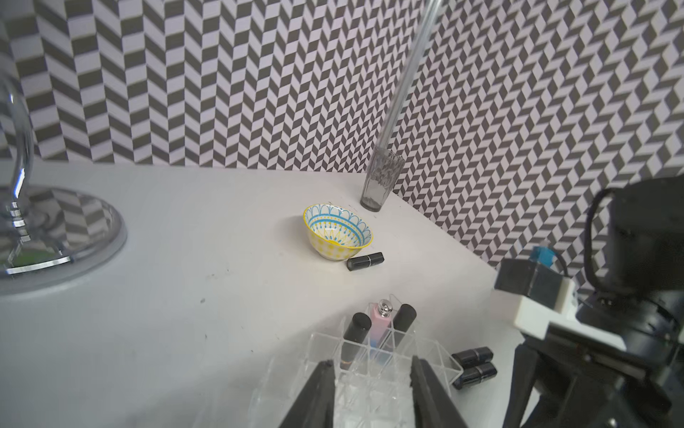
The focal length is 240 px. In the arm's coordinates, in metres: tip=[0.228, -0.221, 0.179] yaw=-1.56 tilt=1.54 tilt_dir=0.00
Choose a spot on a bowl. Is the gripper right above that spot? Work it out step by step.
Bowl: at (340, 234)
Going straight down, the gripper lands: below the image
Error right in the image ≈ 0.008 m
Error up in the image ≈ 0.332 m
Image right, in the arm's axes = (cos(yaw), sin(yaw)) = (cos(-1.56), sin(-1.56)) = (0.011, -1.000)
Image up, in the arm's axes = (-sin(yaw), cos(yaw)) = (1.000, 0.011)
Move = error right · image right + error up · image up = 0.008 · (0.011, -1.000) + 0.332 · (1.000, 0.011) = (0.332, -0.004) m
Target = tip + move = (0.228, -0.221) + (0.332, -0.004) = (0.560, -0.225) m
Distance to move = √(0.332² + (-0.004)²) = 0.332 m
Lined up (within 0.02 m)? 0.332 ≥ 0.02, so no
